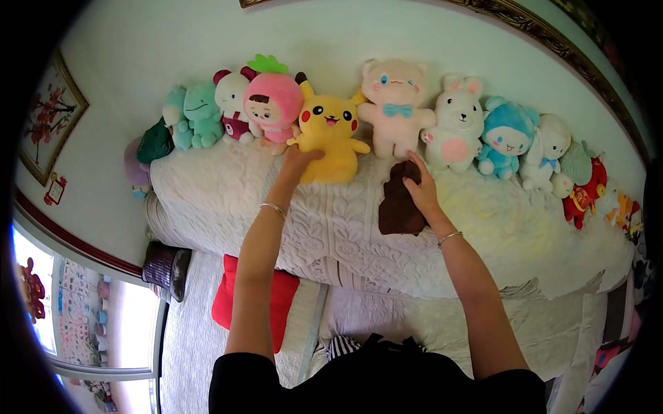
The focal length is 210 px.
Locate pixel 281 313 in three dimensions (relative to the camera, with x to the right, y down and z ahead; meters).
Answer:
(-0.234, 0.424, 0.794)

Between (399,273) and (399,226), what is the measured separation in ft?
0.78

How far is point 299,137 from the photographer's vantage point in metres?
0.47

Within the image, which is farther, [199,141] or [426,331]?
[426,331]

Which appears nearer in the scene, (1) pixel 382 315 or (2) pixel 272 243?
(2) pixel 272 243

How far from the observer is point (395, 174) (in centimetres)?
48.4

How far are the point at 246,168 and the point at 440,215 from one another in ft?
1.66

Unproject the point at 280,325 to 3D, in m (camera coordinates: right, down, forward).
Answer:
(-0.239, 0.478, 0.780)

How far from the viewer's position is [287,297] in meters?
0.83

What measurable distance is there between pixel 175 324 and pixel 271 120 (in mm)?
1198

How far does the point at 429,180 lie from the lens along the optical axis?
0.43 metres

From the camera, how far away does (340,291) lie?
2.928ft

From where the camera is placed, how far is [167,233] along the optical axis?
86.3 centimetres

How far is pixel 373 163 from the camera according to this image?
536 millimetres

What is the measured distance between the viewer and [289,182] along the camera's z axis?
428mm

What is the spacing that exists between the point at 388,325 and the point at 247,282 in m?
0.73

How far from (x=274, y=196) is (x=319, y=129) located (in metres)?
0.18

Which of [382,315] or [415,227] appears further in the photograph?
[382,315]

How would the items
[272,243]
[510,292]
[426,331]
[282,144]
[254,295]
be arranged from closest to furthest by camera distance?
1. [254,295]
2. [272,243]
3. [282,144]
4. [510,292]
5. [426,331]

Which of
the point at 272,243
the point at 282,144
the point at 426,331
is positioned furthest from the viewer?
the point at 426,331

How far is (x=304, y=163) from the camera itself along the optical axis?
444mm

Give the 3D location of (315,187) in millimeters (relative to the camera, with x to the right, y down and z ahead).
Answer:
(-58, -63, 547)

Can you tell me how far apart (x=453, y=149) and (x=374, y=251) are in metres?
0.36
